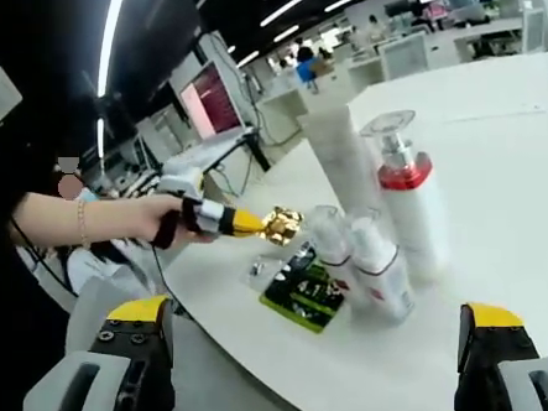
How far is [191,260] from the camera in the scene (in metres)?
0.55

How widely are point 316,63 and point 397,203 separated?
3171 mm

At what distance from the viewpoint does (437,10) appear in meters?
2.93

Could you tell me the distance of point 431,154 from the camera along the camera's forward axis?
1.290 ft

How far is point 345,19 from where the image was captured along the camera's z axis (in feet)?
13.36

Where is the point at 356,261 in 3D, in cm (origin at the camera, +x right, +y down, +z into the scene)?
(6.0, 4.2, 18.2)

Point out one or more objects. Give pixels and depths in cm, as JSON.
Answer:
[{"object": "dark green flat pack", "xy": [306, 294], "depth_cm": 29.9}]

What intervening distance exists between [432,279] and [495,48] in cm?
361.6

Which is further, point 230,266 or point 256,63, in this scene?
point 256,63

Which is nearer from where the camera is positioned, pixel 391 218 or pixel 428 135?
pixel 391 218

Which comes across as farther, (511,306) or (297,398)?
(297,398)

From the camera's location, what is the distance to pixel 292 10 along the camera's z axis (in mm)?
4148

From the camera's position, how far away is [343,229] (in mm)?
195

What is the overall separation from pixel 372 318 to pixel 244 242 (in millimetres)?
310

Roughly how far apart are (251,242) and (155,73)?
2.456ft

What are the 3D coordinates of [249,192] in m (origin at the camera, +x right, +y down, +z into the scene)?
(-0.067, -0.034, 0.706)

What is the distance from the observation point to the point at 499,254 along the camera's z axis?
0.18 metres

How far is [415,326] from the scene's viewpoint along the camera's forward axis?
7.59 inches
